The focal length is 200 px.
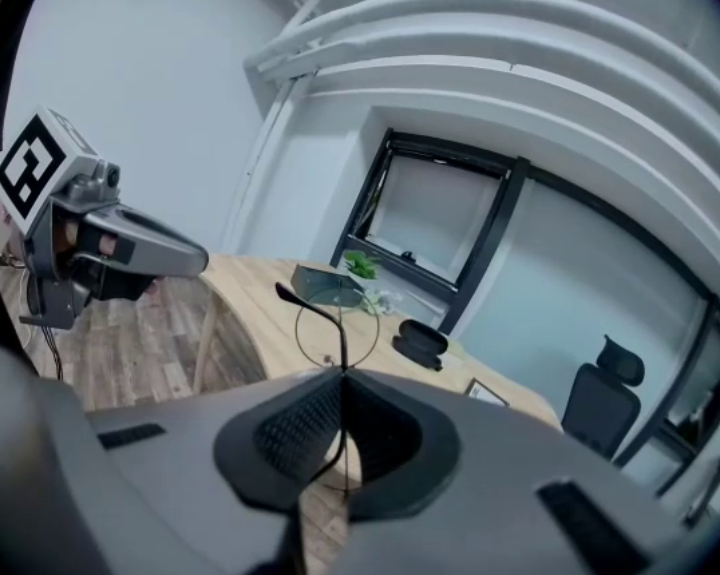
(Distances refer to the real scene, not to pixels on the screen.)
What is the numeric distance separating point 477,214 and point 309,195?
1118mm

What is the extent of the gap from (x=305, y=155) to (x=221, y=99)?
0.889 m

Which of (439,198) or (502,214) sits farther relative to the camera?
(439,198)

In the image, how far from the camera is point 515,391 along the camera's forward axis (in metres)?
0.636

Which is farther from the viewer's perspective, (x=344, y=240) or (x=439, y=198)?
(x=344, y=240)

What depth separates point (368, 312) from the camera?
79.3cm

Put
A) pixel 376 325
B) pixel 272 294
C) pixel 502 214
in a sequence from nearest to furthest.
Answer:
pixel 272 294
pixel 376 325
pixel 502 214

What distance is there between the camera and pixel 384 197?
4.809 ft

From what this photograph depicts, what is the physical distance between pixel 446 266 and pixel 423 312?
1.151 feet

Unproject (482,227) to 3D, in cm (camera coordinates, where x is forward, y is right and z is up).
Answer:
(106.9, 73.0, 34.2)

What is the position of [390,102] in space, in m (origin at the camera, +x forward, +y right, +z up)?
(0.938, 0.195, 1.117)

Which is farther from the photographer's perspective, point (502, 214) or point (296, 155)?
point (296, 155)

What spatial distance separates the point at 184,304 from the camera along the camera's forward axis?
48.32 inches

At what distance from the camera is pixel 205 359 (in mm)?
691

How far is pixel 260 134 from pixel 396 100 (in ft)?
3.452

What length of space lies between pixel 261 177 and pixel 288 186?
0.217 m

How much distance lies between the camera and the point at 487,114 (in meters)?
0.708

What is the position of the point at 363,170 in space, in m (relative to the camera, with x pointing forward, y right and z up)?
(1.258, 0.028, 0.805)

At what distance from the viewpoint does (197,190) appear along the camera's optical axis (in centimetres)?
123.2

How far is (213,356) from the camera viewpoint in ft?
3.422

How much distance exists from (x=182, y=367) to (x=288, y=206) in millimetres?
1248

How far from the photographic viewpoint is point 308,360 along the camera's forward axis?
1.353 ft

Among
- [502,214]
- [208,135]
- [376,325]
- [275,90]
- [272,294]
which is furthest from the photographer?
[275,90]
